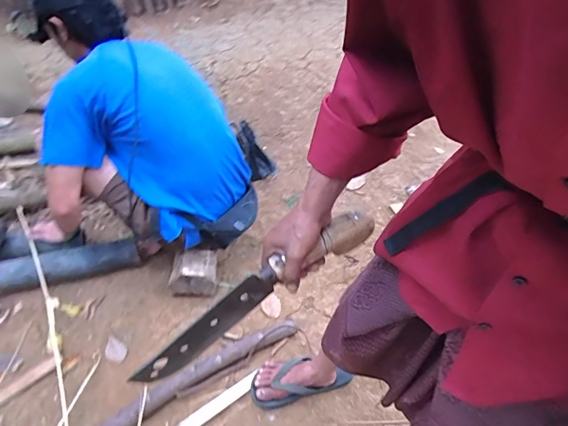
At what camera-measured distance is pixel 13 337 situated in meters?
1.06

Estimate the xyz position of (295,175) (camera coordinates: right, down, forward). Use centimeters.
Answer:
(4.7, -15.6, 165.8)

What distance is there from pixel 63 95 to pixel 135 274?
56.0cm

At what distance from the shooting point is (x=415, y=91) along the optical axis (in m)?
0.38

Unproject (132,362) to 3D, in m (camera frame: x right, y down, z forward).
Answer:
(-0.401, 0.394, 1.028)

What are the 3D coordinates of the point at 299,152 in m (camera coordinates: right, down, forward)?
(0.067, -0.273, 1.773)

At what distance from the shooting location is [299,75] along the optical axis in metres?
2.28

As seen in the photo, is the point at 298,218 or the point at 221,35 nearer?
the point at 298,218

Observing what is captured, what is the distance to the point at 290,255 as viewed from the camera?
480 millimetres

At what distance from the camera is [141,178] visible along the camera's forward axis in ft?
3.15

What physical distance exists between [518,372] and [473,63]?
1.111 feet

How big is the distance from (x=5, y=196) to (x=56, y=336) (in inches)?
25.60

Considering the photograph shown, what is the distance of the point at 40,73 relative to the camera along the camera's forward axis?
6.860ft

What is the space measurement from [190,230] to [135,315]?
0.31 metres

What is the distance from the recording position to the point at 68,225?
111.8cm

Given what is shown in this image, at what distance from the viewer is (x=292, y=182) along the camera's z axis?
1621 millimetres

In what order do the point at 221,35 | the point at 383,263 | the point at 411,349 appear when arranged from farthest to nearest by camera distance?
the point at 221,35, the point at 411,349, the point at 383,263

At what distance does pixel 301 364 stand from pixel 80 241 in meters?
0.78

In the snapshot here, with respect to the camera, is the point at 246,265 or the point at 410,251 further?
the point at 246,265

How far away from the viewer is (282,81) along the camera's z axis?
7.234ft

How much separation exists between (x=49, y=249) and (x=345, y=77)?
110.5 centimetres

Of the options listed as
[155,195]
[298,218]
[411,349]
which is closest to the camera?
[298,218]

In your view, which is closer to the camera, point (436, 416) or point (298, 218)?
point (298, 218)
